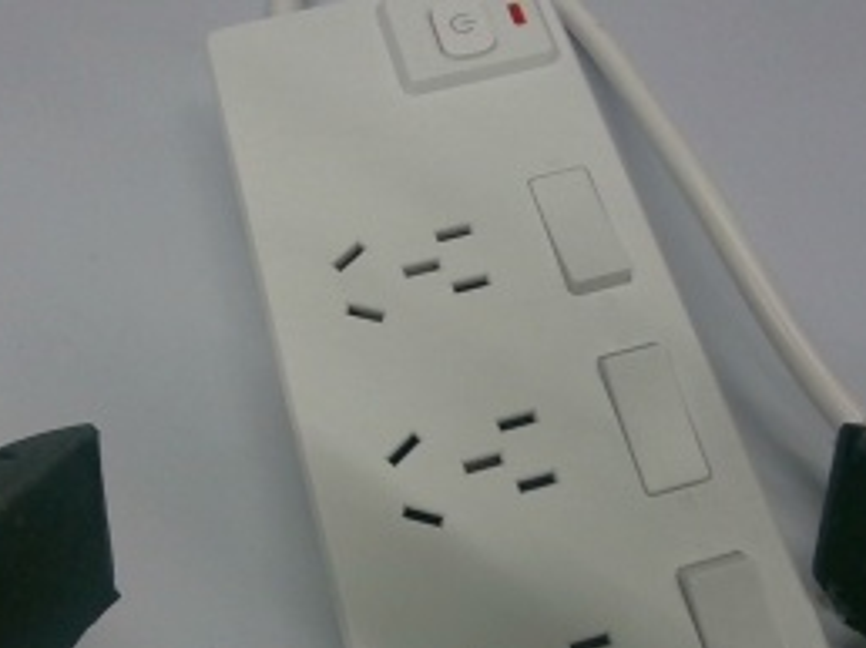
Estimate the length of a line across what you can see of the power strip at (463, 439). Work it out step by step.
Actual span ≈ 8.4 cm
Opposite edges: (308, 480), (714, 374)
Span in the image = sqrt((714 - 308)^2 + (480 - 374)^2) = 420 px
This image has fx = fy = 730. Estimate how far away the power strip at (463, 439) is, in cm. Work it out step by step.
Distance = focal length * actual span / span in the image = 730 * 8.4 / 420 = 14.6 cm
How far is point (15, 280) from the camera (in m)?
0.185
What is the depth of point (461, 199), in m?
0.161
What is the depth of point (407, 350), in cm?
15.1
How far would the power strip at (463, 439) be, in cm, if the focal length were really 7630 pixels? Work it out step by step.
Distance = focal length * actual span / span in the image = 7630 * 8.4 / 420 = 152.6 cm
